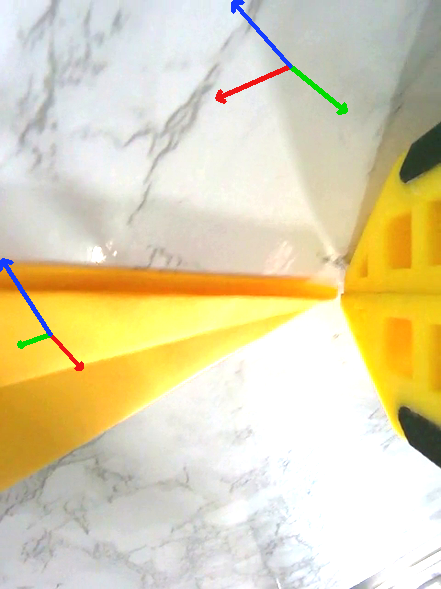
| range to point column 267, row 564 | 21 centimetres |
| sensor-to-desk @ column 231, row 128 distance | 7 centimetres |
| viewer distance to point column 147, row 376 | 10 centimetres |
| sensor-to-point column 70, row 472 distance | 13 centimetres |
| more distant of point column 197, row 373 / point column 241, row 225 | point column 197, row 373 |
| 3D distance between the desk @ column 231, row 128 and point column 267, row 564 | 23 centimetres |
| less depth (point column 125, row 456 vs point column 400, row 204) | point column 400, row 204 |
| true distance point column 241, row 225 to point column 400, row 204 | 3 centimetres |
